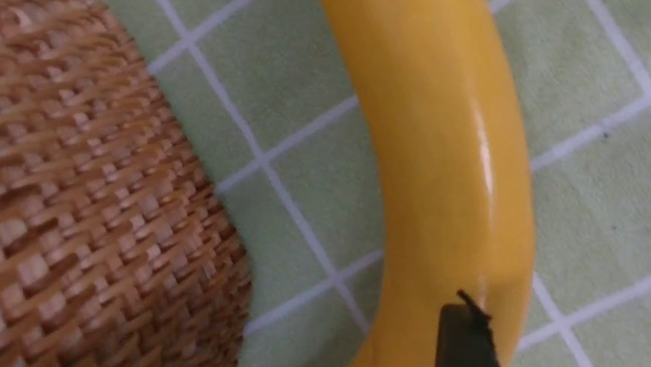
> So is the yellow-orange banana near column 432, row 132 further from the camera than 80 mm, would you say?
Yes
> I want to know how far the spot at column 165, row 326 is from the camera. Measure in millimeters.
149
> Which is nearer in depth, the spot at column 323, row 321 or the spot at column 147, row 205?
spot at column 147, row 205
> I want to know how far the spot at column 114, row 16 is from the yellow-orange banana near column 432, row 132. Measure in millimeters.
105
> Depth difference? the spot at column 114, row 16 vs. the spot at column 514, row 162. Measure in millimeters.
57
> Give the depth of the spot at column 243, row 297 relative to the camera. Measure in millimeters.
183
